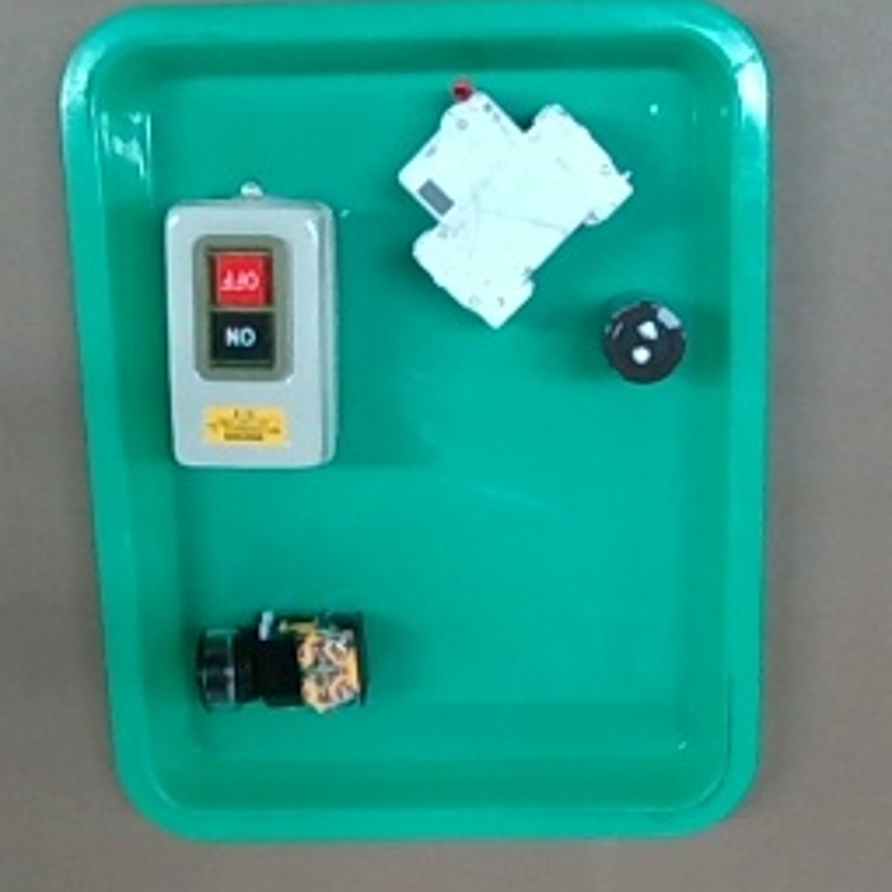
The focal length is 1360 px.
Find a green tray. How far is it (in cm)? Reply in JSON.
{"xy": [697, 323], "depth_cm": 54.2}
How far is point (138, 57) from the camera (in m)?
0.507
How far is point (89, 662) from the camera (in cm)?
58.1
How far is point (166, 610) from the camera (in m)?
0.559
